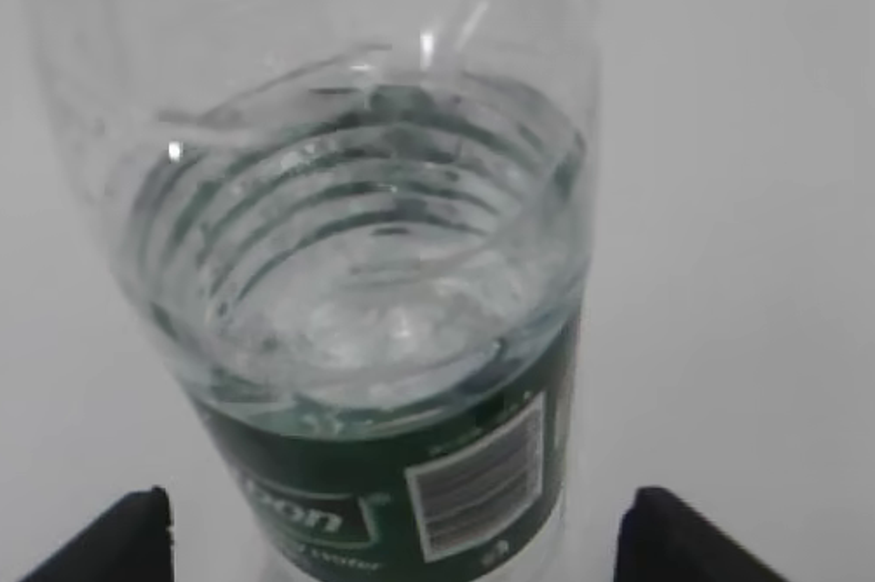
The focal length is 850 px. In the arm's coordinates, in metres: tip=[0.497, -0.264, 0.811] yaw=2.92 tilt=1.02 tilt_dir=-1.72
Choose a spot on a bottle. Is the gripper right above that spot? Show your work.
Bottle: pixel (293, 277)
Going straight down, the gripper lands at: (388, 520)
Gap right in the picture ~ -0.030 m
Gap up in the picture ~ 0.092 m
Picture right, in the arm's axes = (cos(yaw), sin(yaw)) = (cos(2.92), sin(2.92)) = (-0.976, 0.220)
Picture up, in the arm's axes = (-sin(yaw), cos(yaw)) = (-0.220, -0.976)
Move = gap right * picture right + gap up * picture up = -0.030 * (-0.976, 0.220) + 0.092 * (-0.220, -0.976) = (0.009, -0.096) m
Target = tip + move = (0.497, -0.264) + (0.009, -0.096) = (0.506, -0.360) m
Length of the move = sqrt(0.009**2 + (-0.096)**2) = 0.096 m
Lined up (within 0.02 m)? 0.096 >= 0.02, so no
